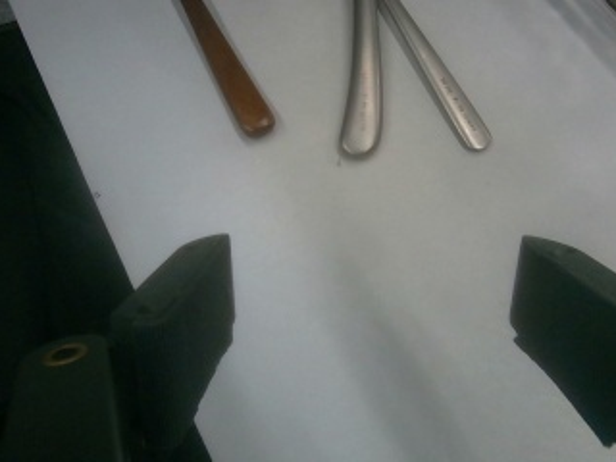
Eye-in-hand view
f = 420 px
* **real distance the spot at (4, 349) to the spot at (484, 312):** 21.1 centimeters.
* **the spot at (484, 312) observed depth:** 16.7 centimeters.
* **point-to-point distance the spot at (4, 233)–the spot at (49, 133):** 6.2 centimeters.
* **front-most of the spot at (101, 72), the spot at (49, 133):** The spot at (101, 72).
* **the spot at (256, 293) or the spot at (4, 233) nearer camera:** The spot at (256, 293).
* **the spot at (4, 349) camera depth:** 19.6 centimeters.
